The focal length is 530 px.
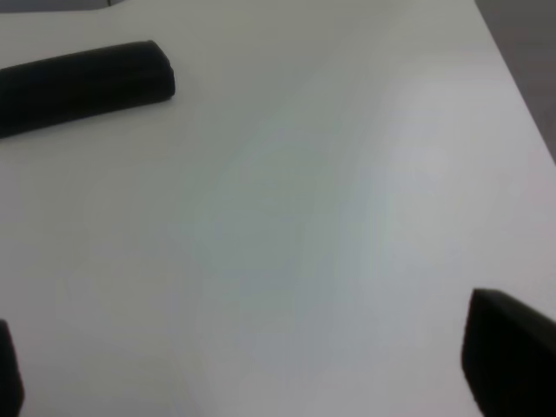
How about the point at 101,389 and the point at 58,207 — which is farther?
the point at 58,207

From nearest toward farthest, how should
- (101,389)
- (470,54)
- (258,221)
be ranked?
(101,389) < (258,221) < (470,54)

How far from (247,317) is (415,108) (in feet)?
0.841

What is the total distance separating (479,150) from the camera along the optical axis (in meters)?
0.467

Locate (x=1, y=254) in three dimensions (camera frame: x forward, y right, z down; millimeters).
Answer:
(401, -210, 26)

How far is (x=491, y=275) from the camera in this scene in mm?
399

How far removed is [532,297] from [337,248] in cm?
14.4

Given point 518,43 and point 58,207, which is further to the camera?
point 518,43

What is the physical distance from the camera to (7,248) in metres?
0.404

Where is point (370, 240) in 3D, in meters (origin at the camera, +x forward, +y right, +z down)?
(0.414, 0.068, 0.016)

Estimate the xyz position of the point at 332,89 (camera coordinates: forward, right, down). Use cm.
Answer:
(50.7, 4.7, -12.3)

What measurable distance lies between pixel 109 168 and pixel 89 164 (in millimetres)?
17

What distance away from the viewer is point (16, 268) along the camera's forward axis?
1.295 feet

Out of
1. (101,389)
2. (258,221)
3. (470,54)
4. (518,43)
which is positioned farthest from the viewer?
(518,43)

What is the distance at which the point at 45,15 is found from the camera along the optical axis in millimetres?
561

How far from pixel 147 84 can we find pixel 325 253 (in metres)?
0.219

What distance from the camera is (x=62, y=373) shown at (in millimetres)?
352

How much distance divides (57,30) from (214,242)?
12.08 inches

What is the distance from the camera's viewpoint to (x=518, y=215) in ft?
1.410

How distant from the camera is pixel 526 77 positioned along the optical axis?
108.6cm

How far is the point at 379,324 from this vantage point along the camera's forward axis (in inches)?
14.77

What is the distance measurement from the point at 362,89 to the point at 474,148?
11.7cm

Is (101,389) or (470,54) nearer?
(101,389)
